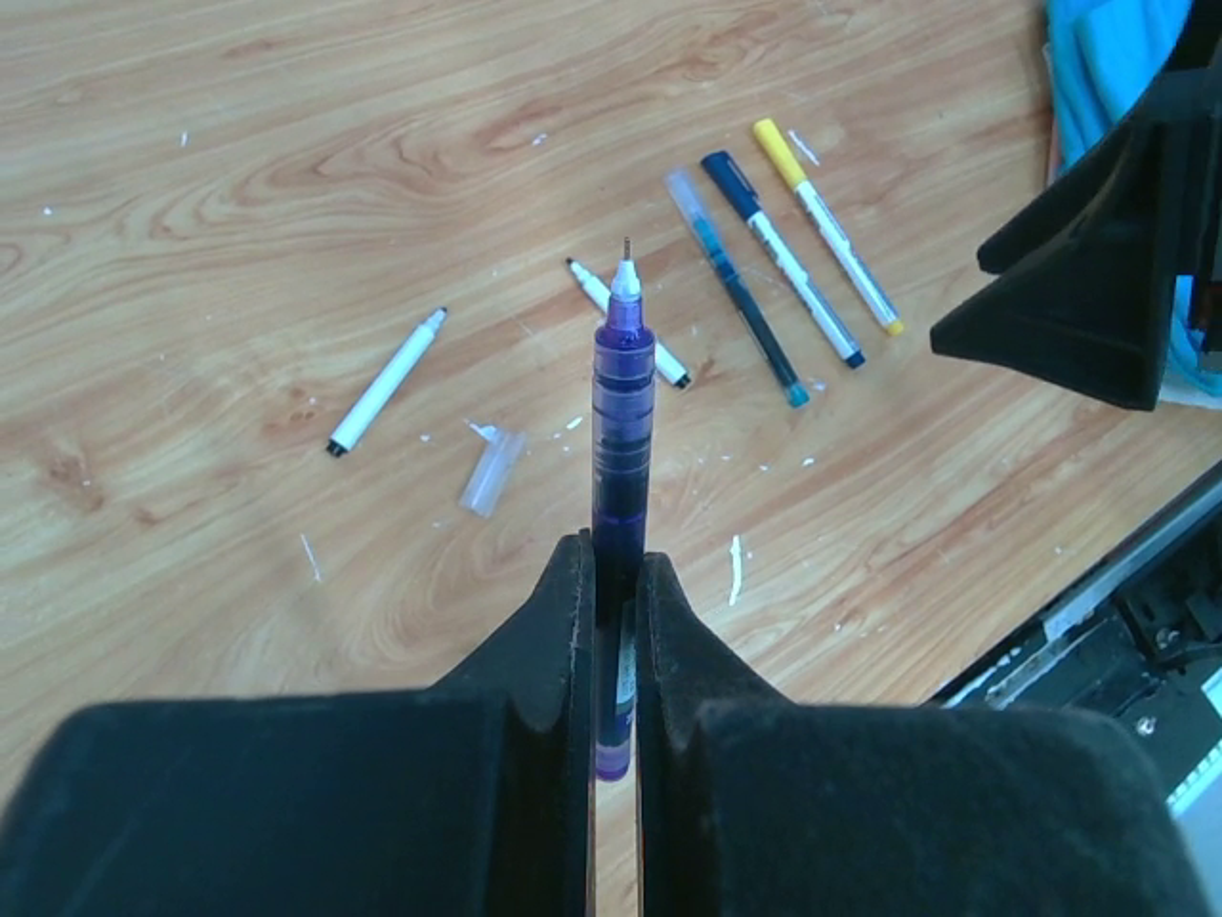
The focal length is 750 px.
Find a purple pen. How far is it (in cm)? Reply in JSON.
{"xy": [621, 425], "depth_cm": 11.5}
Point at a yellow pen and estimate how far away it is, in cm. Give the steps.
Location: (770, 138)
Edges: (759, 121), (897, 334)
Size in pixels = √((897 - 759)² + (334 - 121)²) = 254 px
Actual size ≈ 14.2 cm
Distance = focal length · actual size / size in pixels = 750 · 14.2 / 254 = 41.9 cm
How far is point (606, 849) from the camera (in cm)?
8.9
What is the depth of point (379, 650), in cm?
31.7
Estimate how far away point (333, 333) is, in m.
0.337
